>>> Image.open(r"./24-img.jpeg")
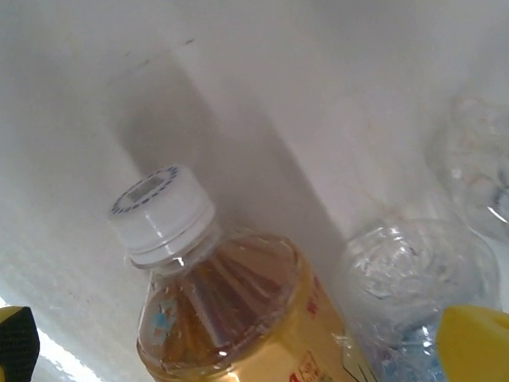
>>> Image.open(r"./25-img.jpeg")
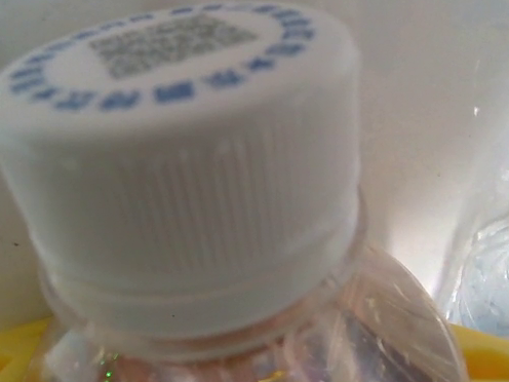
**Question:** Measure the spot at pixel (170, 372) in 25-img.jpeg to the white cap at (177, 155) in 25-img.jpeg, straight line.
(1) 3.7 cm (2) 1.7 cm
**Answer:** 1

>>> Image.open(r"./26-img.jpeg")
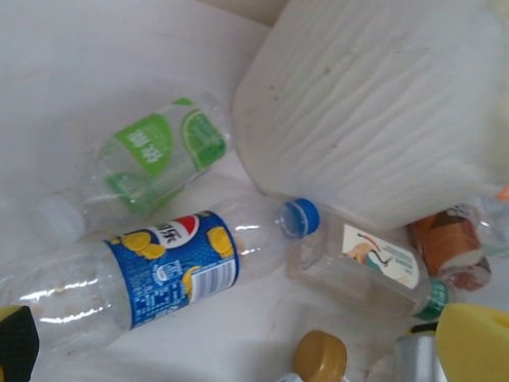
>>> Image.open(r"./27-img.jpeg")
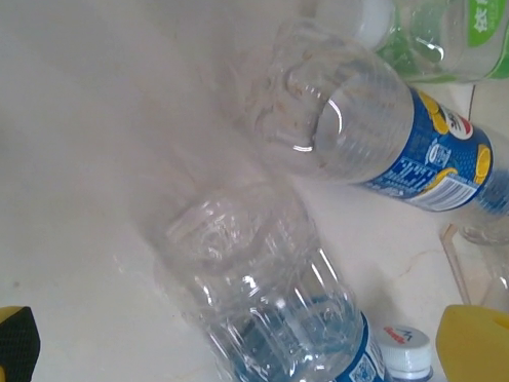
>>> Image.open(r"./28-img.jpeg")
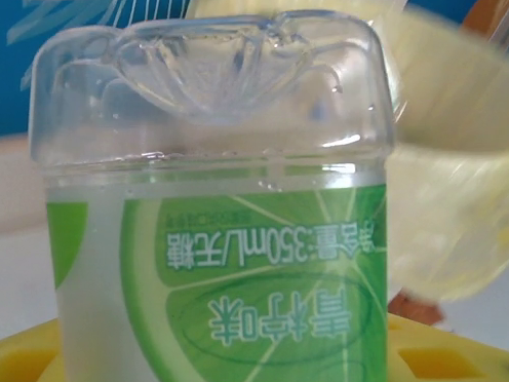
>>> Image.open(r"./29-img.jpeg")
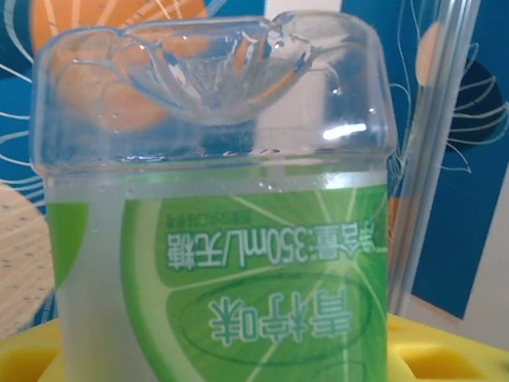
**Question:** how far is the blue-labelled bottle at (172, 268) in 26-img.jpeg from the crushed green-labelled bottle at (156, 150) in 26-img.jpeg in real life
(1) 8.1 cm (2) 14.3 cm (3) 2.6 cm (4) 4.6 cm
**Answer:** 1

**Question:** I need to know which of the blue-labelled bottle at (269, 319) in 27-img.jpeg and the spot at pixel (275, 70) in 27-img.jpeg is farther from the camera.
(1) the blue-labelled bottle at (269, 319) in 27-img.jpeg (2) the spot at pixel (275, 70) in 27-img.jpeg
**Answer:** 1

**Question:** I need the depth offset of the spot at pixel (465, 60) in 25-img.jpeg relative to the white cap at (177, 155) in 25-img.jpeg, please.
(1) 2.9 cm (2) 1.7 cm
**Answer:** 1

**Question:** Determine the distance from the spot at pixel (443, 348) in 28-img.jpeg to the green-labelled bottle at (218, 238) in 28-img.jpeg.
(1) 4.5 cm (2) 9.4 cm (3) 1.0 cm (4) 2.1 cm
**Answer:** 1

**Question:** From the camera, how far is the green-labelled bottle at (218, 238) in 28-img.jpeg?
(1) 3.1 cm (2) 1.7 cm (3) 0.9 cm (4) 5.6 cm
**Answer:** 4

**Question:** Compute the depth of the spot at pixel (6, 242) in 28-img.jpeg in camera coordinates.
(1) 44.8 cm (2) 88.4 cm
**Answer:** 1

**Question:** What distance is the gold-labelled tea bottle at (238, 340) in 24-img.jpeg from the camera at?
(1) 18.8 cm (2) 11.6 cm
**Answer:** 2

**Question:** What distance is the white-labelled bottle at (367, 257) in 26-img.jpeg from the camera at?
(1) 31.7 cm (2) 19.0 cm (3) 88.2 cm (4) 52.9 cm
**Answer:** 1

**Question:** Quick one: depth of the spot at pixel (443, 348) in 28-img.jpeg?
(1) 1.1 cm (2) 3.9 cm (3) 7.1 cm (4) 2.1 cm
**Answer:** 3

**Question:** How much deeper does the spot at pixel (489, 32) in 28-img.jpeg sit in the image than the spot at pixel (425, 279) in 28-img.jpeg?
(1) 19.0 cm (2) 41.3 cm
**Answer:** 2

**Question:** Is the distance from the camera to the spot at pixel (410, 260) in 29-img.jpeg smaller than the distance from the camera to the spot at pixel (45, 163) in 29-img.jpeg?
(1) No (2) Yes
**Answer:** 1

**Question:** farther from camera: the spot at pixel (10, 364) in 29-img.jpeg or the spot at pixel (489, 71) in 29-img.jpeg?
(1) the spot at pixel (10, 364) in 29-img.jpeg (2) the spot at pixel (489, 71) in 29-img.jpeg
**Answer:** 2

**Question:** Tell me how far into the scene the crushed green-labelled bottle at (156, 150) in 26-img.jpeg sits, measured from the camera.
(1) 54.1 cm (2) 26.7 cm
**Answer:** 2

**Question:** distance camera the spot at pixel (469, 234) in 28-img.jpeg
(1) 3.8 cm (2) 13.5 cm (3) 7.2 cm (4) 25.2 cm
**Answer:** 4

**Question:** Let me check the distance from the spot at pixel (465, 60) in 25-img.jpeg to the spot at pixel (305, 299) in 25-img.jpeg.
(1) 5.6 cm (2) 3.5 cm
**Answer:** 1

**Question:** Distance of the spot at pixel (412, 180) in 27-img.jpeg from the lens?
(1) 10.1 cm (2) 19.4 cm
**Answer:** 2

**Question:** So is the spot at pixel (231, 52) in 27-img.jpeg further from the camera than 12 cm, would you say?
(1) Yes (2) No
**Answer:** 1

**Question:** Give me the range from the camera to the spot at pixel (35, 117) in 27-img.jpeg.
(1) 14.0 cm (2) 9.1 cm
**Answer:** 1

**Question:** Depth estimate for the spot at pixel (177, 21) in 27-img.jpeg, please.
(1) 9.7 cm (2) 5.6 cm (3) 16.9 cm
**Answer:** 3

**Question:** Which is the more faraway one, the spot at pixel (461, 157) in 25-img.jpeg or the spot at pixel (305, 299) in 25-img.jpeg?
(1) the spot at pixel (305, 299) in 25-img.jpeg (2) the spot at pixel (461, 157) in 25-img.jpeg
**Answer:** 2

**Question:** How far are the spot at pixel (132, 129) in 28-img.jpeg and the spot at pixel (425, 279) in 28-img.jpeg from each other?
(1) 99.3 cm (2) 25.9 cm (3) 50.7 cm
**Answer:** 2

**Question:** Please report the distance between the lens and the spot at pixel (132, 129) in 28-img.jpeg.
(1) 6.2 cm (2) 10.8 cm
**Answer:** 1

